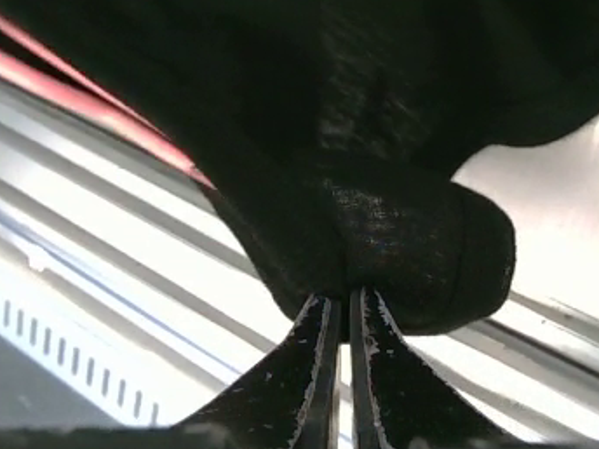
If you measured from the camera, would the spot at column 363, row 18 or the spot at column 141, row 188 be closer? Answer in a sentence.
In this photo, of the spot at column 363, row 18 and the spot at column 141, row 188, the one closer to the camera is the spot at column 363, row 18.
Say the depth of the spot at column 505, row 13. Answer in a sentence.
Looking through the camera, the spot at column 505, row 13 is about 17.3 centimeters away.
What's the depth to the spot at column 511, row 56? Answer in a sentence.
The spot at column 511, row 56 appears at a camera distance of 17.9 centimeters.
